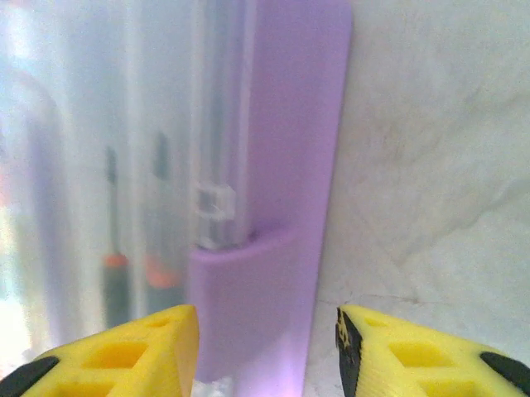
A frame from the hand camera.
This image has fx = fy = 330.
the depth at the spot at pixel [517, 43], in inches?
~4.2 inches

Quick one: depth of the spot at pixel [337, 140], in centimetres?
~15.8 centimetres

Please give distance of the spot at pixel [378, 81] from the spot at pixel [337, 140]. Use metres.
~0.031 metres

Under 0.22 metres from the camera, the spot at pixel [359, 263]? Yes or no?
yes

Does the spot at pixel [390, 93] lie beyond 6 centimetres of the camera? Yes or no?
yes

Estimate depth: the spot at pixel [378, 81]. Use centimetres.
~14.1 centimetres

